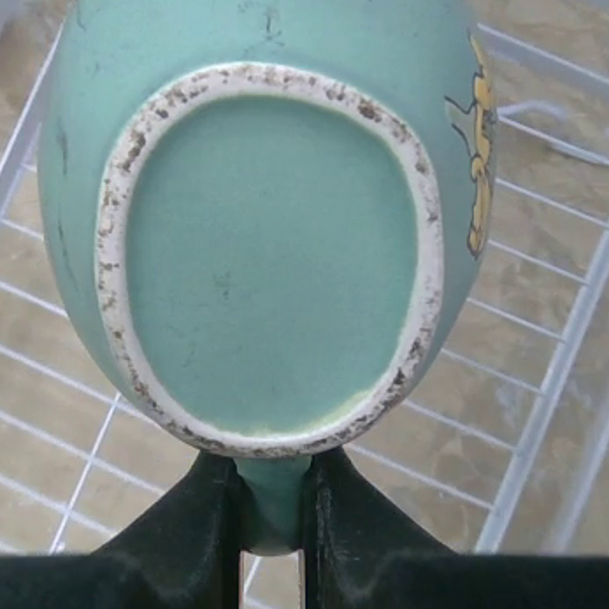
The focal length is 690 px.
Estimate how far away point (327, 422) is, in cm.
8.8
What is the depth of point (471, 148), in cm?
8.9
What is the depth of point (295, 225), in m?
0.08
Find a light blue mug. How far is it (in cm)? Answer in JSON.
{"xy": [269, 160], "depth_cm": 7.7}
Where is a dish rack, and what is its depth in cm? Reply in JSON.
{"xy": [595, 127], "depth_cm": 34.4}
